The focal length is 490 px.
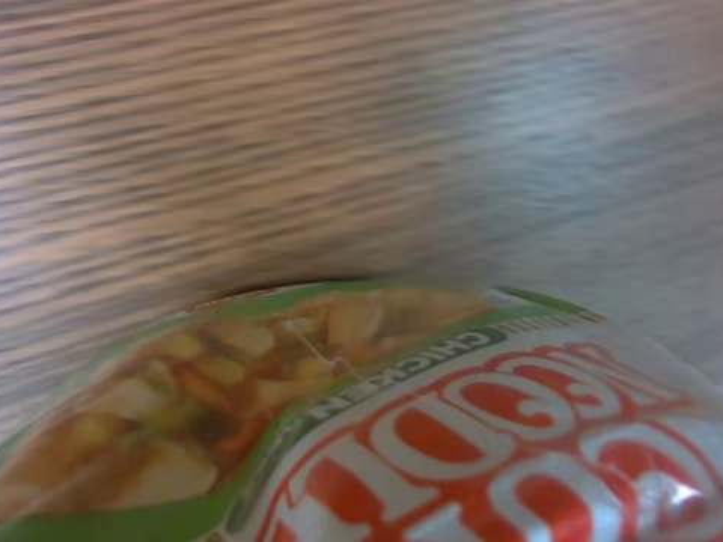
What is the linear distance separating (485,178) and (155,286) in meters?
0.081

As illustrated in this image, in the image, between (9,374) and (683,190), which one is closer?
(9,374)

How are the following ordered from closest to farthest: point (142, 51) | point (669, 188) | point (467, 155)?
1. point (142, 51)
2. point (467, 155)
3. point (669, 188)

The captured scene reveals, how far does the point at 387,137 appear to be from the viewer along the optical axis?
0.112 metres

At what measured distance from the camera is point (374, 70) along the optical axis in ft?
0.352

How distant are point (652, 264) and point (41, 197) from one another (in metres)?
0.161

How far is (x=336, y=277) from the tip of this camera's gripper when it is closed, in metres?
0.040

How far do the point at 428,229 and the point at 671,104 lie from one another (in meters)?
0.081

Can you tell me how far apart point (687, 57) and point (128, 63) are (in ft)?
0.465

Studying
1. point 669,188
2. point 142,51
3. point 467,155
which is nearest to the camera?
point 142,51

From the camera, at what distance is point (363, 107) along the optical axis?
0.357ft

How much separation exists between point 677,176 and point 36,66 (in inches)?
6.35

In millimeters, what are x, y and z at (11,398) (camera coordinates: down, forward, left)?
(26, 102, 72)

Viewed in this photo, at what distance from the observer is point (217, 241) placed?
107 millimetres

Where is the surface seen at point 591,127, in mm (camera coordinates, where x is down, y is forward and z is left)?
(-38, 128, -61)

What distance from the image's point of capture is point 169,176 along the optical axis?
3.96 inches

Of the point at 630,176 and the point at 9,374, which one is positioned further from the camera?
the point at 630,176

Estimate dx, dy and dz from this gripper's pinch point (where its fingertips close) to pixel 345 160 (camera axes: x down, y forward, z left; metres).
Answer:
(-0.059, 0.015, 0.006)

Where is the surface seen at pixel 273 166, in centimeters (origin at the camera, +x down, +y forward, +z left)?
(-2.3, 10.6, 1.9)

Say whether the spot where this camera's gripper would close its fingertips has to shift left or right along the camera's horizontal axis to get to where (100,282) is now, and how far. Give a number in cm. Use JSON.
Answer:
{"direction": "left", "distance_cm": 5.6}

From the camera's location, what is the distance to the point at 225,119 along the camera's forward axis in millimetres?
101

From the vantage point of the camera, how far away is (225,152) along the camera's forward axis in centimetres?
10.3

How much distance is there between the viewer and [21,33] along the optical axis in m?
0.088

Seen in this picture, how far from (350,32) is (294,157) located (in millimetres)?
29

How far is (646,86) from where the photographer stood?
13.0 cm

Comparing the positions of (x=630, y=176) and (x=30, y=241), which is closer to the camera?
(x=30, y=241)
